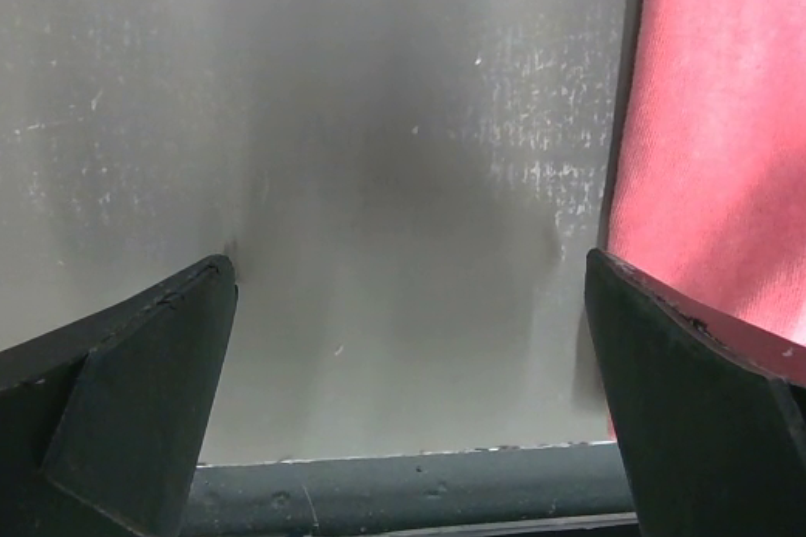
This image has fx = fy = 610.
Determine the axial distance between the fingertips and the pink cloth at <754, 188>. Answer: 0.018 metres
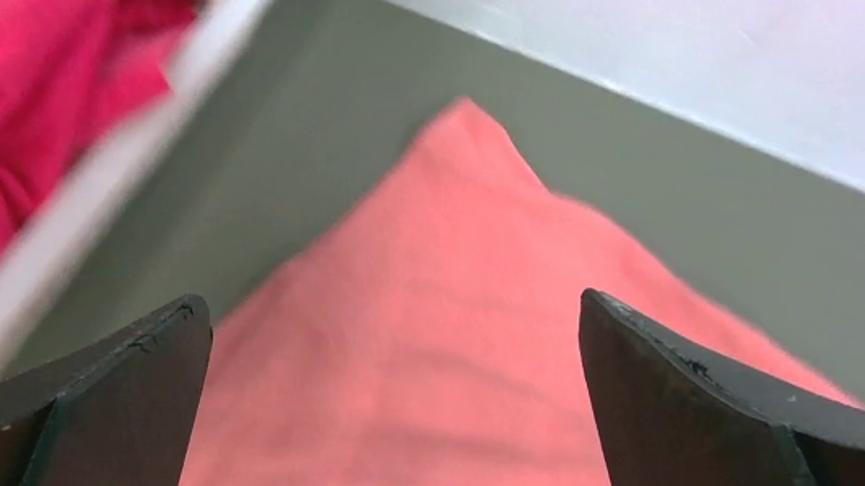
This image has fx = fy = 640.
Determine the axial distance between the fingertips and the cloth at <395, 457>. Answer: 0.018 metres
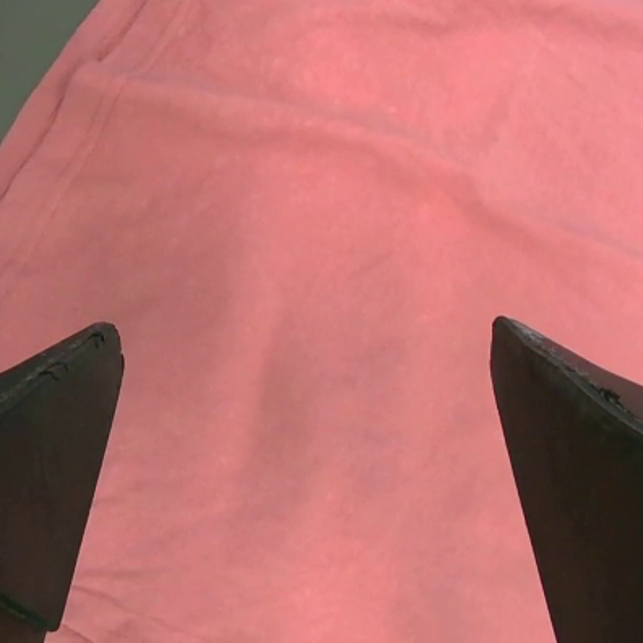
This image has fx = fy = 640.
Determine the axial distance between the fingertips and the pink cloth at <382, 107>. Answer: 0.185 metres
